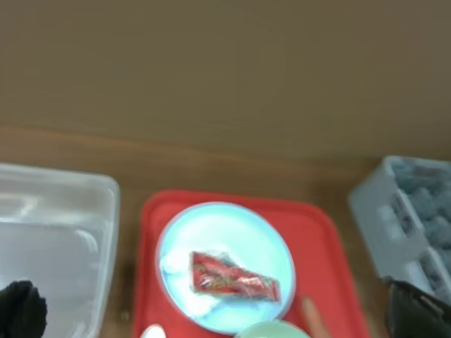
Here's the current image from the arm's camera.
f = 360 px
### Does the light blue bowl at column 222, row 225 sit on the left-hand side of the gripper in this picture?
No

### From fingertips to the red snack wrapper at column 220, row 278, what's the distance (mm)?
Around 355 millimeters

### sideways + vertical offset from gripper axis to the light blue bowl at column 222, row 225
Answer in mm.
11 millimeters right, 226 millimeters down

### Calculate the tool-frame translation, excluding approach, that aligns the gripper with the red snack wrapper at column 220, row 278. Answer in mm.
7 millimeters right, 236 millimeters down

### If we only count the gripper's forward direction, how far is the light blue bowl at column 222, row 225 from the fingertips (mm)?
Around 364 millimeters

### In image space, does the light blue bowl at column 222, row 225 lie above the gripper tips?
Yes

